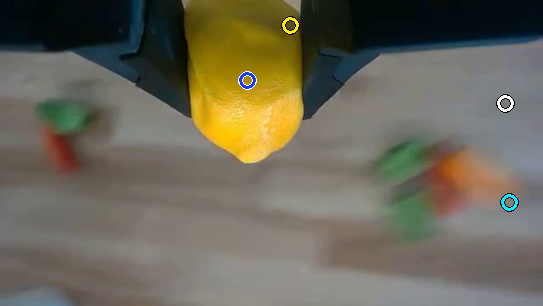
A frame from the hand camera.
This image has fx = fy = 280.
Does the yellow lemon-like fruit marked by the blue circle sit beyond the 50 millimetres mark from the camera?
Yes.
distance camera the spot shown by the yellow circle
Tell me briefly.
About 82 millimetres from the camera.
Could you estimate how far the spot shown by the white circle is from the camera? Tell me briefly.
Roughly 216 millimetres from the viewpoint.
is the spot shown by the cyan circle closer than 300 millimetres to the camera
Yes.
